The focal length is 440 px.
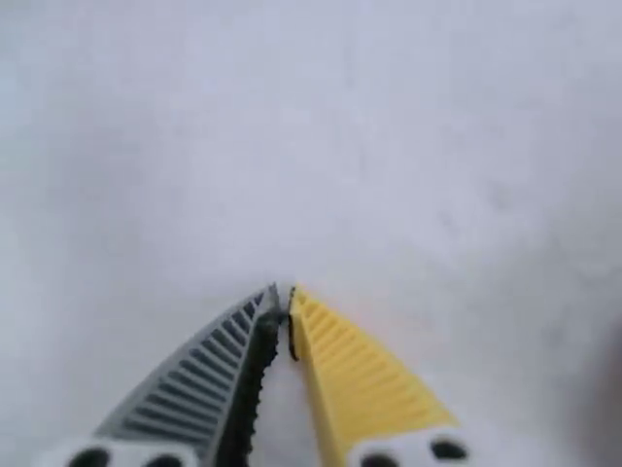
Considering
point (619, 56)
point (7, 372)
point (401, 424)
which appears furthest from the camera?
point (7, 372)

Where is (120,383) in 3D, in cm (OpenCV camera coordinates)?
(-7.4, 5.7, 16.9)

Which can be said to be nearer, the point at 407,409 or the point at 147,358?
the point at 407,409

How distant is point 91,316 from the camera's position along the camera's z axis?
0.171m

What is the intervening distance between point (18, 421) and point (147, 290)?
77 mm

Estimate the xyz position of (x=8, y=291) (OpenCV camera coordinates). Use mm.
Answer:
(-121, 23, 175)

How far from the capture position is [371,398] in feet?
0.304

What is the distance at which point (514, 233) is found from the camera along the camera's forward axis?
0.134 m

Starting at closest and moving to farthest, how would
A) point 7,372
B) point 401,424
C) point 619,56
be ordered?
point 401,424 < point 619,56 < point 7,372

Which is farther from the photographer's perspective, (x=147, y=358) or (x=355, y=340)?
(x=147, y=358)

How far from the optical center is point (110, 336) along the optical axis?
0.169 m

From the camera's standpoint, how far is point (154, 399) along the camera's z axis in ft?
0.291

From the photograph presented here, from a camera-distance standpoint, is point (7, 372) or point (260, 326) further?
point (7, 372)

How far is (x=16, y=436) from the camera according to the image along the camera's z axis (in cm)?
17.4

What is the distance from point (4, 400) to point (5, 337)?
2.5cm

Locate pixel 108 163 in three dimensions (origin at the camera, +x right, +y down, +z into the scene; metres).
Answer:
(-0.078, -0.027, 0.167)

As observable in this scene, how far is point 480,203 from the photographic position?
13.6 cm

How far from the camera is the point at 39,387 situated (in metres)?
0.175

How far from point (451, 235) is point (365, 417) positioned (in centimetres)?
7.0

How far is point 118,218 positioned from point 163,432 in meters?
0.106

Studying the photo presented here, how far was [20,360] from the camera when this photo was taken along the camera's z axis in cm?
17.5

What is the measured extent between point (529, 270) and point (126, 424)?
11.5 centimetres

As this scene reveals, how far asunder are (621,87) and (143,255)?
0.165 m
